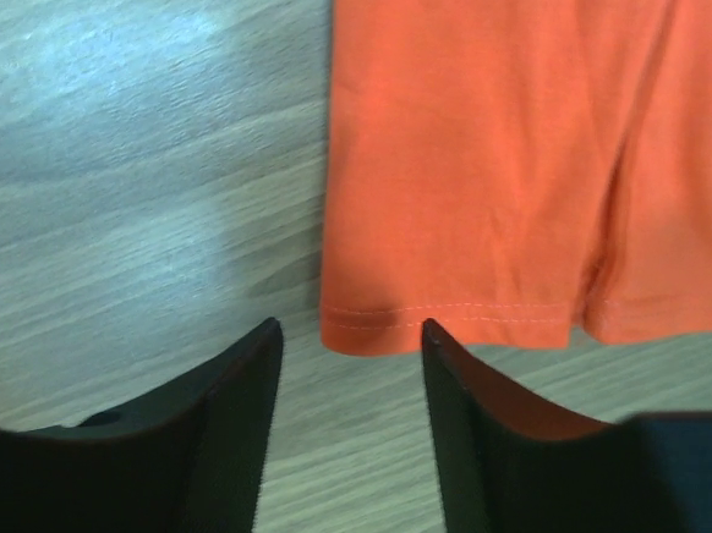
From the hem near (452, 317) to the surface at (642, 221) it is 3.0 in.
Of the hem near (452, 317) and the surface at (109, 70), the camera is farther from the hem near (452, 317).
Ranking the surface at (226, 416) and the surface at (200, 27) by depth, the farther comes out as the surface at (200, 27).
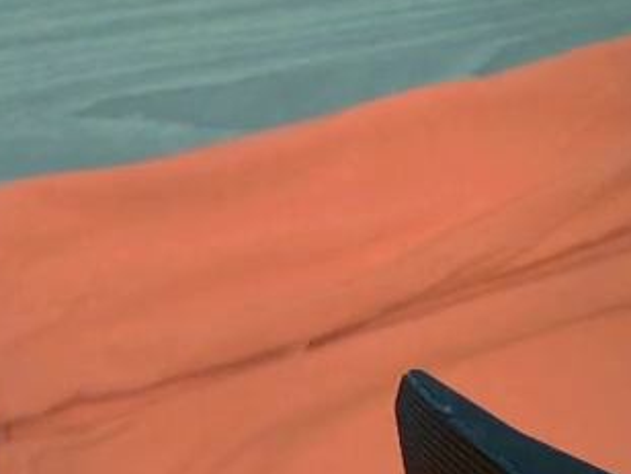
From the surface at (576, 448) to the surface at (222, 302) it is 6.1 in.
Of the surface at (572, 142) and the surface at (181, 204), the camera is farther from the surface at (572, 142).
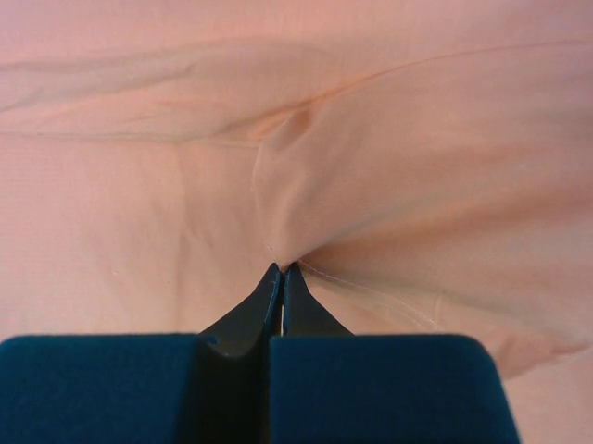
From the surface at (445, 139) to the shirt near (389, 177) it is 1.0 in.
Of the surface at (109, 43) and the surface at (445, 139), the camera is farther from the surface at (109, 43).
